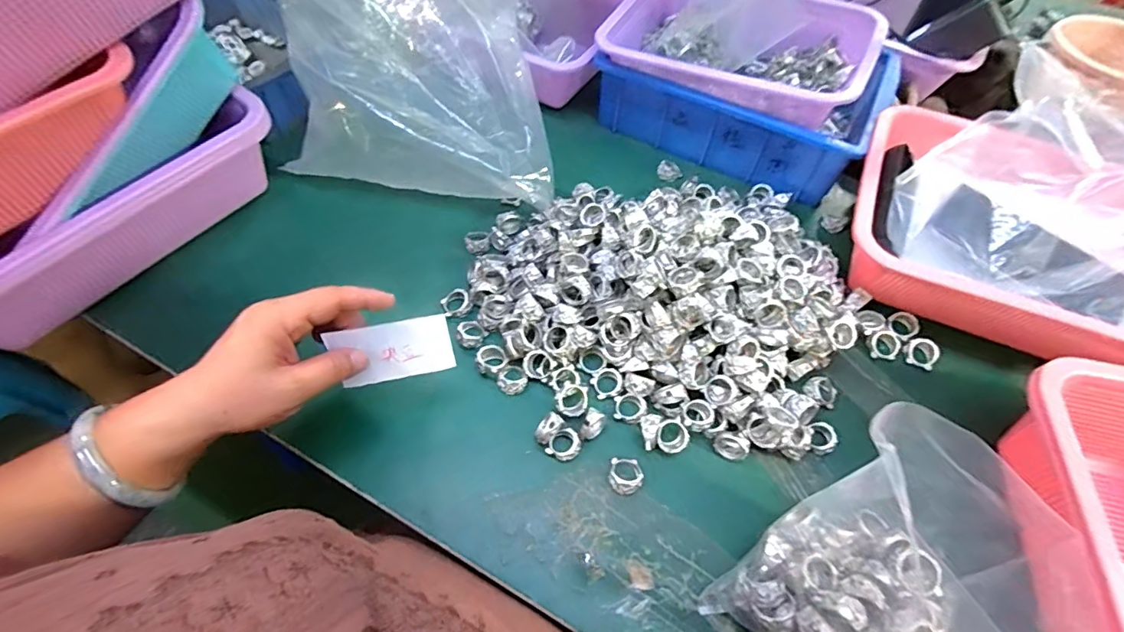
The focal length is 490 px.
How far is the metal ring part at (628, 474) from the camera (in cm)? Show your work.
Edge pixels: (625, 458), (625, 495)
Real size ≈ 2.7 cm
Size in pixels = 495 − 458 = 37 px
Depth = focal length × real size / size in pixels = 490 × 2.7 / 37 = 35.8 cm
